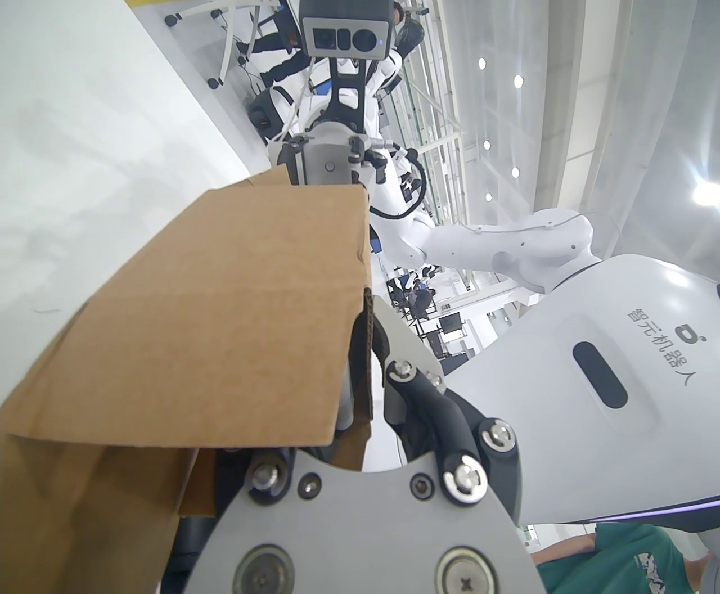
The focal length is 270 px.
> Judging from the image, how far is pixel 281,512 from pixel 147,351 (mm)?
roughly 52mm
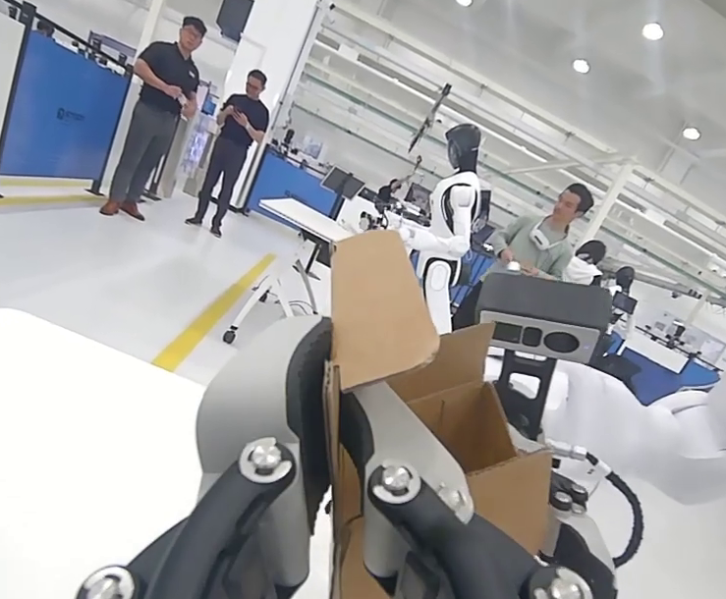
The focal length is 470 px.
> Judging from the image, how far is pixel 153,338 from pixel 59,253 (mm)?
roughly 906mm
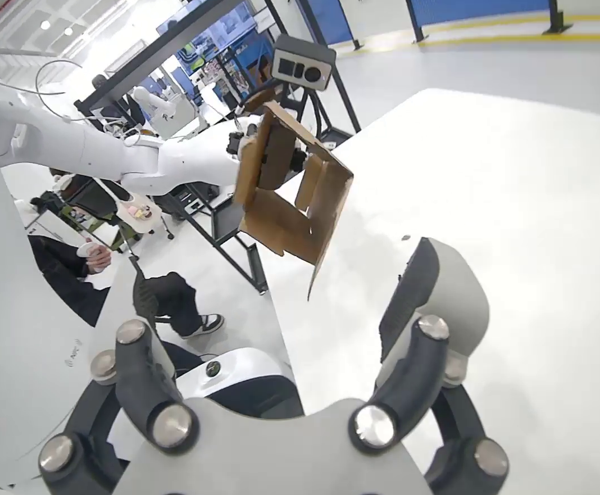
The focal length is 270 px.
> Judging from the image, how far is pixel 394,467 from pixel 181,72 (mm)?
roughly 4706mm
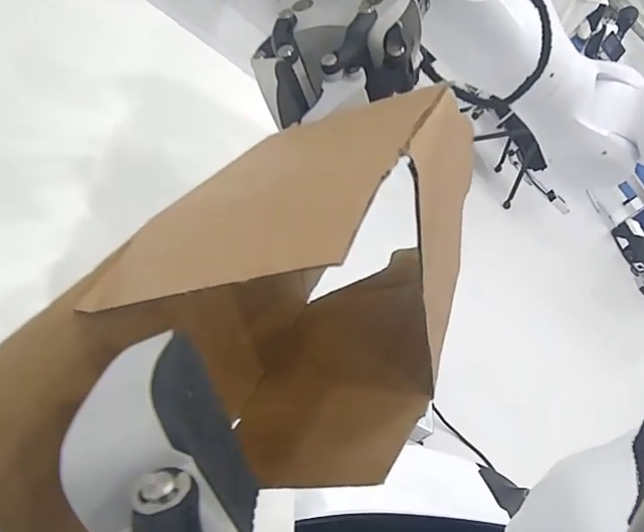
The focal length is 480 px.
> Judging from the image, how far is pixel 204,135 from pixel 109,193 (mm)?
roughly 139mm
